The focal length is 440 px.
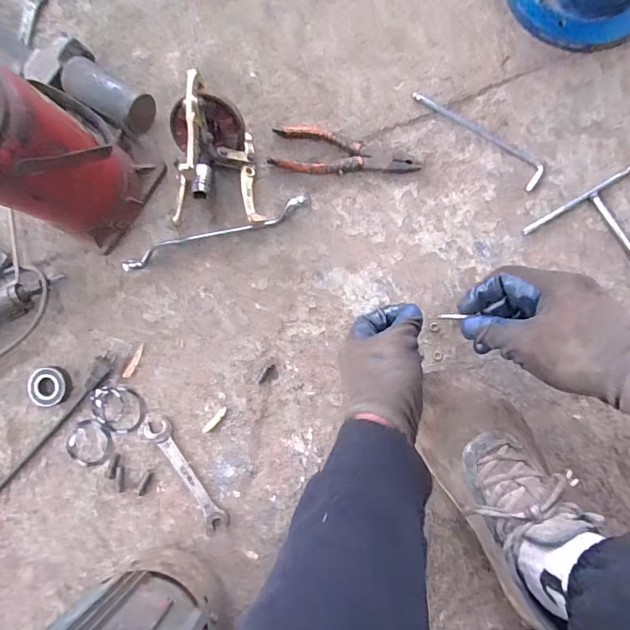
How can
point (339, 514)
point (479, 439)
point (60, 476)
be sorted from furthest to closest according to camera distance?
point (60, 476), point (479, 439), point (339, 514)

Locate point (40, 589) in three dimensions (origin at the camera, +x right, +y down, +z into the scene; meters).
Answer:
(-0.350, 0.351, 0.558)

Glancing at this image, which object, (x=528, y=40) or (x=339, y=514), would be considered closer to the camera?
(x=339, y=514)

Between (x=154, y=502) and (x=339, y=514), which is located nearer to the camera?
(x=339, y=514)

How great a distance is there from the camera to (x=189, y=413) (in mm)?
554

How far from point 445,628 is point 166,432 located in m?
0.408

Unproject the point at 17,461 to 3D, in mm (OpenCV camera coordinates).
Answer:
(-393, 193, 576)

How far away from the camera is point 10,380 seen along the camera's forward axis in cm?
58.3

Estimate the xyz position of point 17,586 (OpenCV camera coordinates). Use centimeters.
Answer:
(-37.8, 34.4, 55.4)

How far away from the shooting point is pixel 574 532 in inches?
14.63

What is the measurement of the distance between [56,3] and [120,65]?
141 mm

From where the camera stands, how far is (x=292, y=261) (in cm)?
55.6

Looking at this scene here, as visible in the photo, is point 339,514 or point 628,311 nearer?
point 339,514

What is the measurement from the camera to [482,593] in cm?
51.3

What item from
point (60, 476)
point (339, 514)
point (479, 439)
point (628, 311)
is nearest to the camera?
point (339, 514)

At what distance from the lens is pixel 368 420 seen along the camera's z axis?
0.360 m

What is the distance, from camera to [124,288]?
575 mm

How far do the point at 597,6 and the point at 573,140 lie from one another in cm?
14.6

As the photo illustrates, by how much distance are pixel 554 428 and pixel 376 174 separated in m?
0.374

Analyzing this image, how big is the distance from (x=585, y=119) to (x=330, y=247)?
34.5cm

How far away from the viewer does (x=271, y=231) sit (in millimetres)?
562

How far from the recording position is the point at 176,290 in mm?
569

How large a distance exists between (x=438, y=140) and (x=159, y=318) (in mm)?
423
